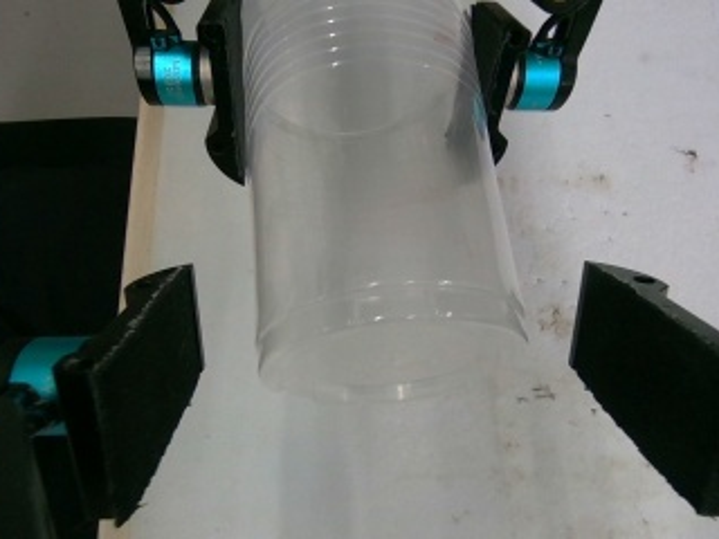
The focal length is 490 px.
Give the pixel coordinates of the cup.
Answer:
(376, 259)

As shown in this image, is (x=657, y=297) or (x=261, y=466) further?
(x=261, y=466)

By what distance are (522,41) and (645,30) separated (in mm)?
217

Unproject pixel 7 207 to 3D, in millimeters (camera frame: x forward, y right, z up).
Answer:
(345, -260, 46)

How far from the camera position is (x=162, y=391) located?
3.31 inches

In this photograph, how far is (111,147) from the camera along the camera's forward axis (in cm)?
44.3

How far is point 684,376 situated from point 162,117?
0.775 ft

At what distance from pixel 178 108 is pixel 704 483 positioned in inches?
9.63

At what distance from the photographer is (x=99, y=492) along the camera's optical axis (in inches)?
2.63

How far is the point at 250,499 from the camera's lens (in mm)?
181

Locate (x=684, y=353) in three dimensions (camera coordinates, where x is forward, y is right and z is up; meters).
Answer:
(0.076, 0.049, -0.013)

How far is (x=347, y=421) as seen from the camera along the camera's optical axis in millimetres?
193

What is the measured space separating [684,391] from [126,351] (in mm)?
85

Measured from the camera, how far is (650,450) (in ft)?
0.276

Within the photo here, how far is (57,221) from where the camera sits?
1.143 ft

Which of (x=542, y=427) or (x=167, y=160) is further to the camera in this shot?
(x=167, y=160)

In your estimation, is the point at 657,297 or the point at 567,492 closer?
the point at 657,297

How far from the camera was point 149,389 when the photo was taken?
0.079m
